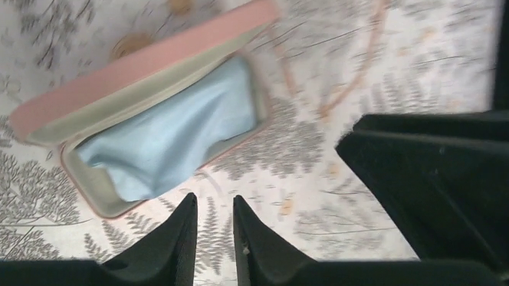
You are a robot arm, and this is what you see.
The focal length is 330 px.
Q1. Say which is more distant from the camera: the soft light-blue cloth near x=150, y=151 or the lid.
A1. the soft light-blue cloth

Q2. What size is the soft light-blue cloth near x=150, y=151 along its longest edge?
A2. 12.6 cm

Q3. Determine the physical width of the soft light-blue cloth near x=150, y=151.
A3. 5.8 cm

